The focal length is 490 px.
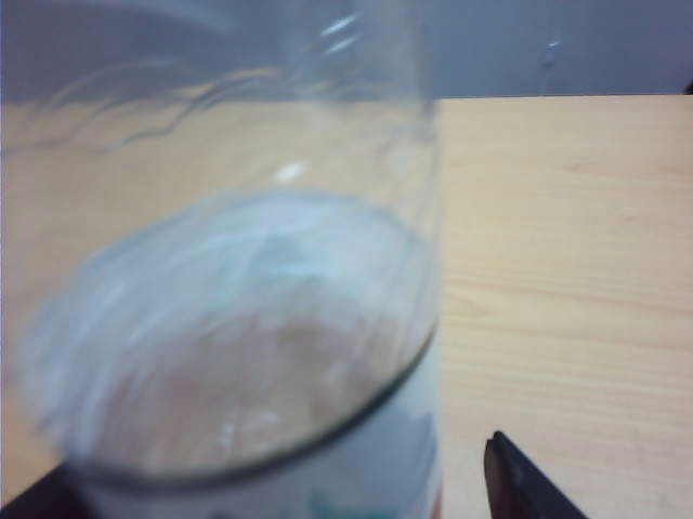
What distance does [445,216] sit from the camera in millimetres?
348

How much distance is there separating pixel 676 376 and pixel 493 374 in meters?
0.08

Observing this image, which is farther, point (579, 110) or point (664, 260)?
point (579, 110)

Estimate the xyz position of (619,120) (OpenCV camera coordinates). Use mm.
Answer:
(254, -131, 470)

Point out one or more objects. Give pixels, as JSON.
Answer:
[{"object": "bottle", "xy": [239, 325]}]

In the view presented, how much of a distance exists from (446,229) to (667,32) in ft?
4.72

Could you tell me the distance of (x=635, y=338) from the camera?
0.23 meters

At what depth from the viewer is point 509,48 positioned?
152.7 cm

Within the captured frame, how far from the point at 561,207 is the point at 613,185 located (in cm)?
5.2

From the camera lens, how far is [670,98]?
0.51m

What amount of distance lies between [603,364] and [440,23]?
1.56 m

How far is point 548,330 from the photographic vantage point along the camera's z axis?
0.802 feet

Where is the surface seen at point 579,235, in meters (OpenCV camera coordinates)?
(0.144, -0.014, 0.313)

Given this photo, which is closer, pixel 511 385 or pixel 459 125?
pixel 511 385

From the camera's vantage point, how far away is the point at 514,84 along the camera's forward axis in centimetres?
157.6

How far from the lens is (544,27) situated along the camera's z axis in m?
1.47

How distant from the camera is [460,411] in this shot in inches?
8.22

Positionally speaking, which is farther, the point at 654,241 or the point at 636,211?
the point at 636,211
